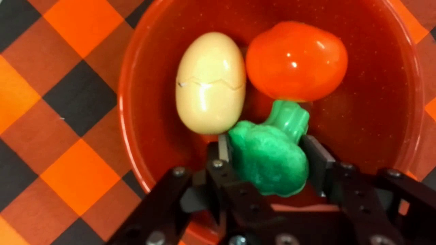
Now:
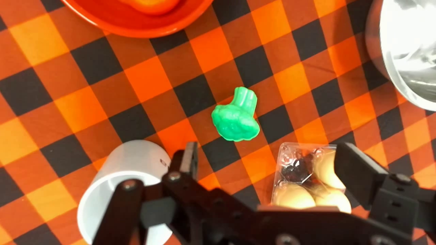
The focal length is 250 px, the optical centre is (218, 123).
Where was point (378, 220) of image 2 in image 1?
on the gripper
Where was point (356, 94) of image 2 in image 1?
out of view
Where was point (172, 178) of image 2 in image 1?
on the gripper
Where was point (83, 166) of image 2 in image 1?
out of view
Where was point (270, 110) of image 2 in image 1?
out of view
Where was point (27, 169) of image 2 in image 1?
out of view
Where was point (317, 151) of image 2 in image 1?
out of view
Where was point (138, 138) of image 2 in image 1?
out of view
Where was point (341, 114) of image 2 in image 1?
out of view
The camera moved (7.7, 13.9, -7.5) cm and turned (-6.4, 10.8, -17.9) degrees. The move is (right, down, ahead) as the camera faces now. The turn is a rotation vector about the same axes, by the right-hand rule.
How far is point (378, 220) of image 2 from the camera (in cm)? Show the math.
Same point in image 1: it moves with the camera, so can't triangulate
Depth ~ 8.3 cm
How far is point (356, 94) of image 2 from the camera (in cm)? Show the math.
Same point in image 1: out of view, so can't triangulate
Depth ~ 34.1 cm
